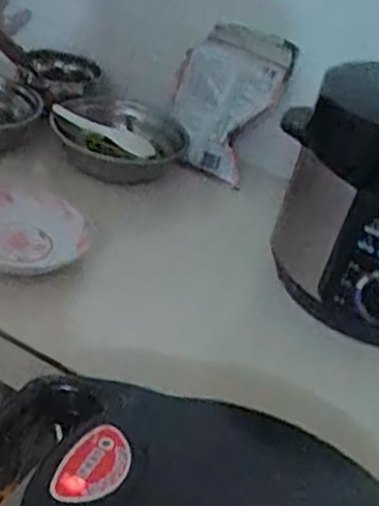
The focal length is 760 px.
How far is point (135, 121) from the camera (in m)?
1.084
